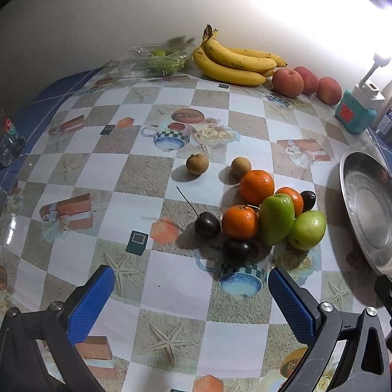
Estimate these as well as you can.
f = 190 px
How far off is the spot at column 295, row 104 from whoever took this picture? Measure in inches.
approx. 12.8 in
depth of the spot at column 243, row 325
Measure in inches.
approx. 5.8 in
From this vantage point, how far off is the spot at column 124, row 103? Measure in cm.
approx. 30.8 cm
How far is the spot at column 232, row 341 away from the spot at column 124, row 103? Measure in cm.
approx. 40.4 cm
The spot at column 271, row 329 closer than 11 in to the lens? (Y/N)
Y
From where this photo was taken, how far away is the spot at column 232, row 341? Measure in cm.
approx. 13.8 cm
